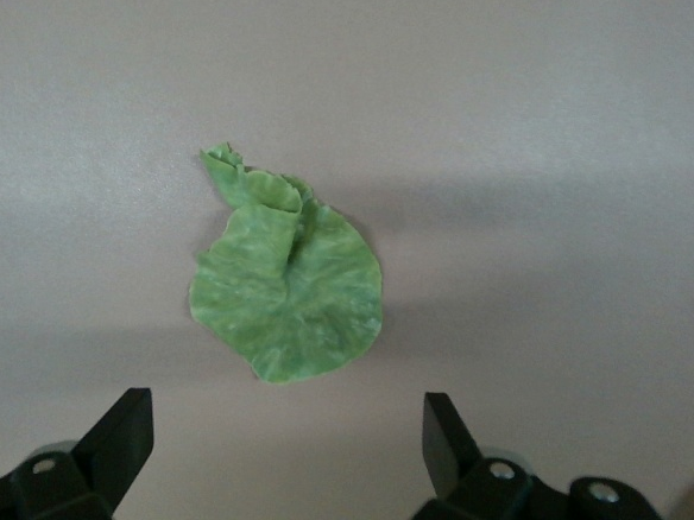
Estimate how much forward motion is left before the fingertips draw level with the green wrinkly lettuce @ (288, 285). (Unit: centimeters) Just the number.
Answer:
11.0
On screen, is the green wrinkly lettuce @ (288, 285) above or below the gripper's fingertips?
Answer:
above
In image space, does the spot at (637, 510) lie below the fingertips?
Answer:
yes
